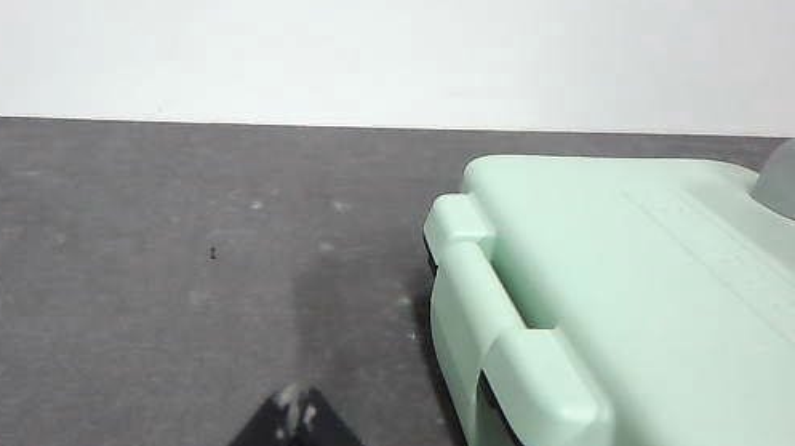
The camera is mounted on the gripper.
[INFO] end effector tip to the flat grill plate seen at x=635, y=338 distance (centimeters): 16.8
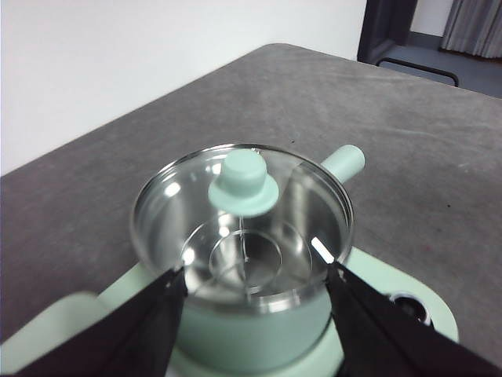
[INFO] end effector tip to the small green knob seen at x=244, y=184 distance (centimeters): 11.0
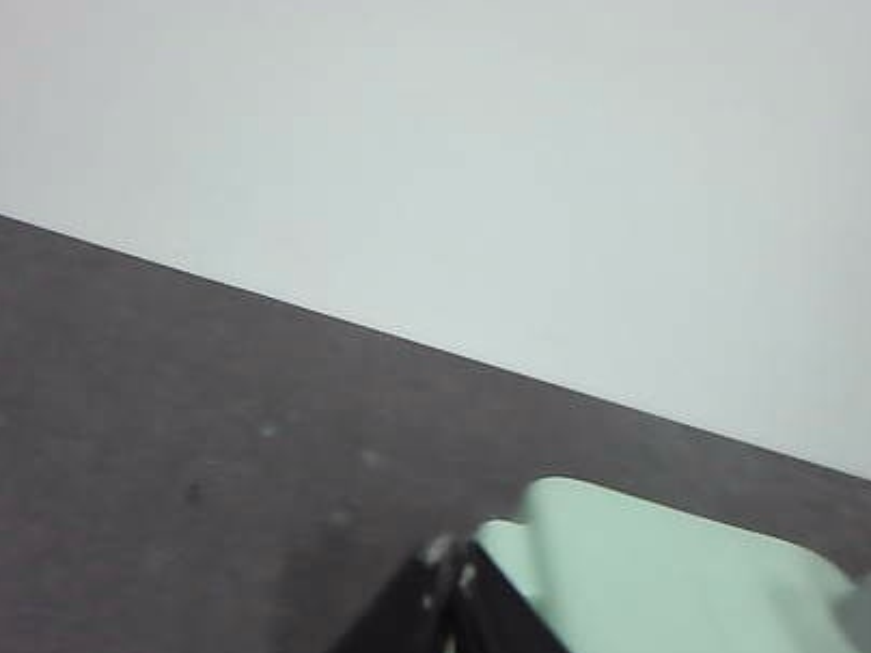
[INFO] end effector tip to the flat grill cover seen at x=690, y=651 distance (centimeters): 26.7
